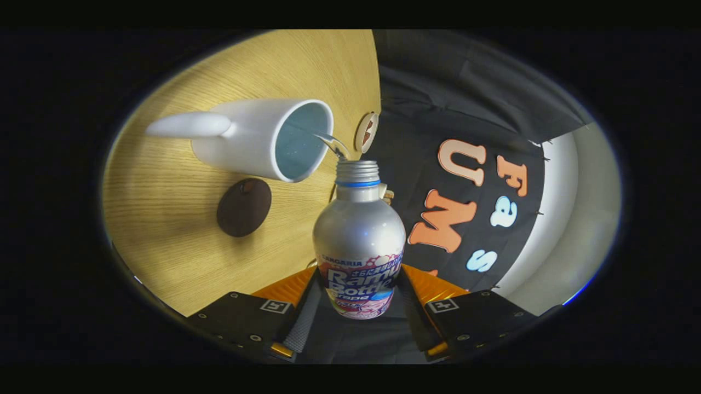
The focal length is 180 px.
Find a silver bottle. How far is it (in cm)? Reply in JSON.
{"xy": [358, 235], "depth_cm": 10.2}
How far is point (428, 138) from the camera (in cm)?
78.0
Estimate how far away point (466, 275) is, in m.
0.75
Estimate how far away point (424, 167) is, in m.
0.79
